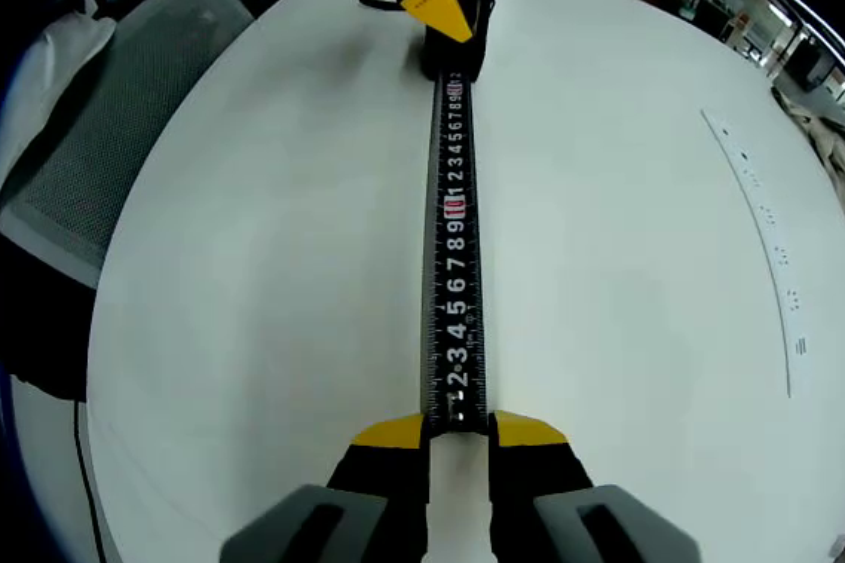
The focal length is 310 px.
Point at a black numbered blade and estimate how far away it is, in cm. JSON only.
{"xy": [453, 348], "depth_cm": 12.2}
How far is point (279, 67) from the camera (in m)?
0.218
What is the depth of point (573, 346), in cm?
14.2
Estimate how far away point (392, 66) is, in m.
0.215
